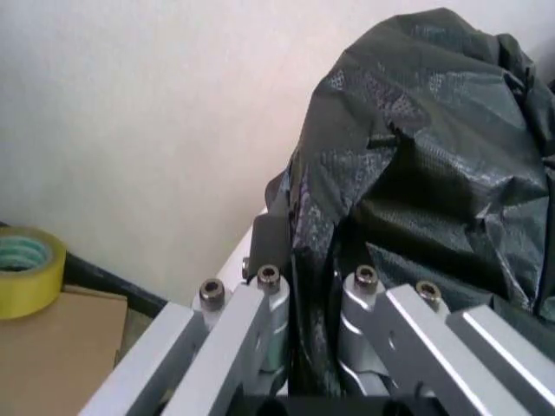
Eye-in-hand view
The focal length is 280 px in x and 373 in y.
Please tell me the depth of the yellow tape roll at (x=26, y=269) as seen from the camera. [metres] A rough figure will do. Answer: 0.39 m
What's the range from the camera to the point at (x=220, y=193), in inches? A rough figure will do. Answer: 15 in
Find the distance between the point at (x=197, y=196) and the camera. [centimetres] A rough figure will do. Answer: 39 cm
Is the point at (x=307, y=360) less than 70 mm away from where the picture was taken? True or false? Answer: false
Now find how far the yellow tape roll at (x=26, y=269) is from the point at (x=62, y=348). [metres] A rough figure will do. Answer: 0.10 m
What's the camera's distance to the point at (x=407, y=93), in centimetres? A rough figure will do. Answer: 11 cm
